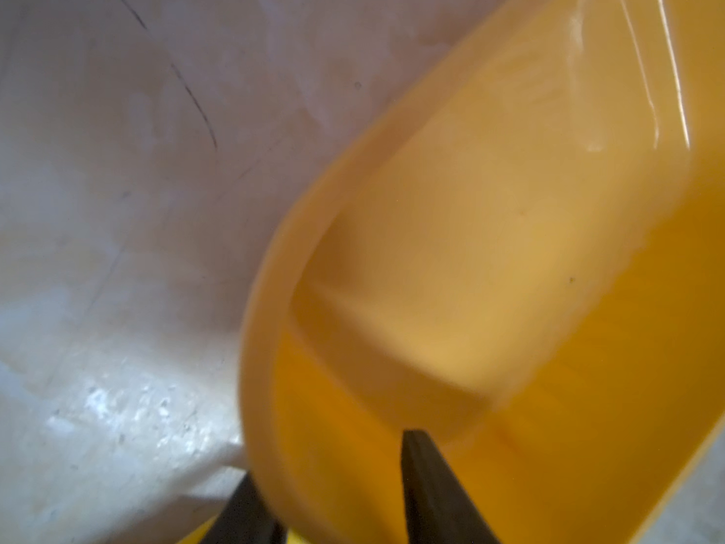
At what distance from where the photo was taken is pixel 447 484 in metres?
0.074

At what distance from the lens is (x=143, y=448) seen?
4.38 inches

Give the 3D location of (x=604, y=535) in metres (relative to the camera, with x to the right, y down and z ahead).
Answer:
(0.087, 0.089, 0.126)

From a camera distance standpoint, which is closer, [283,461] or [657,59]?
[283,461]

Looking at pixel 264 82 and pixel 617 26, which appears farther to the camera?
pixel 617 26

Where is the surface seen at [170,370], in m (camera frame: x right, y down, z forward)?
(-0.065, 0.031, 0.109)

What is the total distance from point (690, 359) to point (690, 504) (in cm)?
27.7

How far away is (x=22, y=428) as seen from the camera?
0.095m

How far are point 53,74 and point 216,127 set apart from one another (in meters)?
0.041

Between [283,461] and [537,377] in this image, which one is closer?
[283,461]

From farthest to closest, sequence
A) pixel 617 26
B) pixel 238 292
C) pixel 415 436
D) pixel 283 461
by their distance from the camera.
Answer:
pixel 617 26
pixel 238 292
pixel 415 436
pixel 283 461

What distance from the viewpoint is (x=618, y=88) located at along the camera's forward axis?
155 mm

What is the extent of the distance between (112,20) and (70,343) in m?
0.087

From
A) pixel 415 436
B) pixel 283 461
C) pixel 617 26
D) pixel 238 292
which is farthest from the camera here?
pixel 617 26

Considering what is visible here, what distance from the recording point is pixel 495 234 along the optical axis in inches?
5.80

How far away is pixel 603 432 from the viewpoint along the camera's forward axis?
0.480 feet

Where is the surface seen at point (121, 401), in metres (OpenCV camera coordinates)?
(-0.079, 0.040, 0.105)

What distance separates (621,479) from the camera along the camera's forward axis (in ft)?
0.441

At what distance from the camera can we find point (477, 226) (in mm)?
143

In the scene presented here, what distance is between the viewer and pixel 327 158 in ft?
0.380

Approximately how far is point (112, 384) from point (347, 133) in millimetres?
111

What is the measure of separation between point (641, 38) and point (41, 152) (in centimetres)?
23.4

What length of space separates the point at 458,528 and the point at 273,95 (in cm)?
11.6
